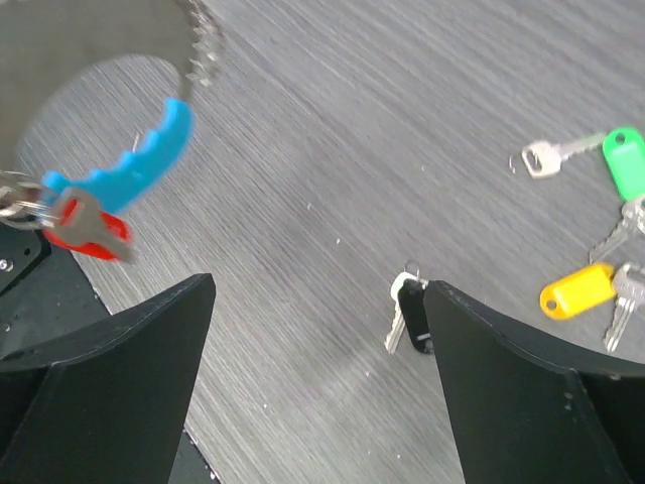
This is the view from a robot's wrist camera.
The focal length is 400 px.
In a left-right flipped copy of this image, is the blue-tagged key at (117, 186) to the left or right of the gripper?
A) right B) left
A
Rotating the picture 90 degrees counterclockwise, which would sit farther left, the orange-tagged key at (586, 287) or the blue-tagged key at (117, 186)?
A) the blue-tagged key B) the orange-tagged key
A
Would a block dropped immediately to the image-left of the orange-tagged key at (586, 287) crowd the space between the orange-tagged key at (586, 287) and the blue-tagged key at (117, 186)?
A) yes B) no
A
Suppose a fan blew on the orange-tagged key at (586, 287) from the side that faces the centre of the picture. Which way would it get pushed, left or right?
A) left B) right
B
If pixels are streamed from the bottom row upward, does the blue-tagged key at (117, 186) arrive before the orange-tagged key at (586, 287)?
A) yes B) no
B
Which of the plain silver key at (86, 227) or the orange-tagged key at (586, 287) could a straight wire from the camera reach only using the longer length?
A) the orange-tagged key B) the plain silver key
A
